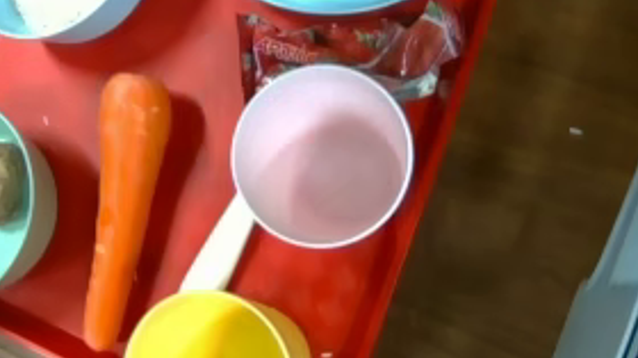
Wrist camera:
<question>Camera distance of the point at (632, 293)? Round it. Answer in a sentence.</question>
<answer>The image puts the point at (632, 293) at a depth of 27 cm.</answer>
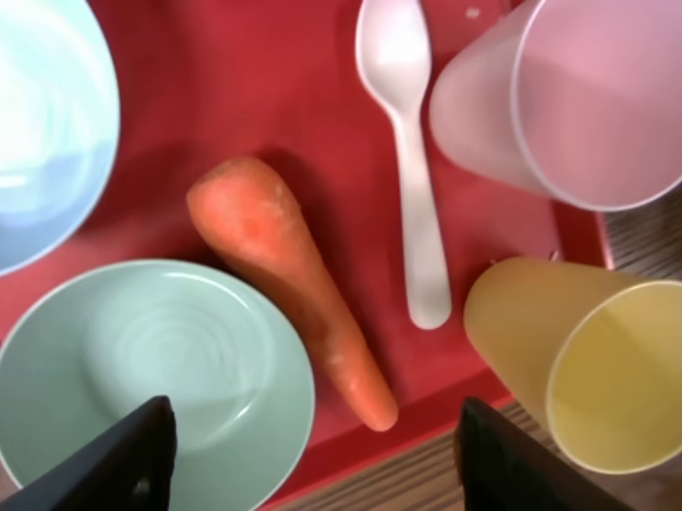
<question>Camera distance of the point at (550, 251)? Round it. Answer in a sentence.</question>
<answer>The image puts the point at (550, 251) at a depth of 24 cm.</answer>
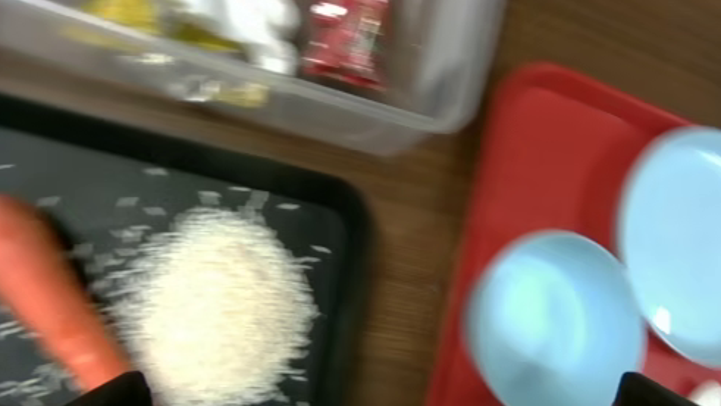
<question>Camera distance of the point at (473, 189)? Round it. Answer in a sentence.</question>
<answer>The image puts the point at (473, 189) at a depth of 34 cm.</answer>
